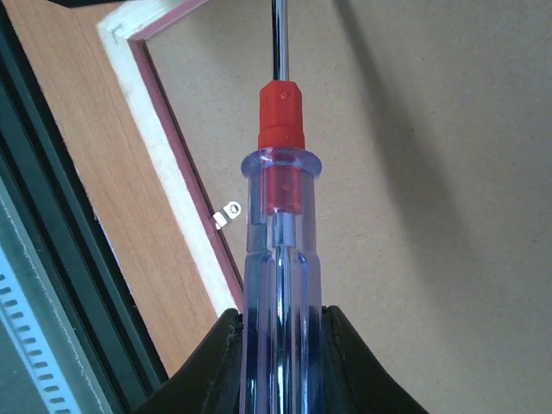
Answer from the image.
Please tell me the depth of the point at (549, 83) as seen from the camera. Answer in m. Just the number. 0.136
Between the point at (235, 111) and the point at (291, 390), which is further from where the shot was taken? point at (235, 111)
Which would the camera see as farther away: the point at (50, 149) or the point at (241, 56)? point at (50, 149)
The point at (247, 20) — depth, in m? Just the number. 0.162
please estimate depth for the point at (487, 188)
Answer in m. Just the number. 0.151
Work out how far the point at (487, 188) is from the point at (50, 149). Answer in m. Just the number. 0.257
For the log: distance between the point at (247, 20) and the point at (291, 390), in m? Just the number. 0.158
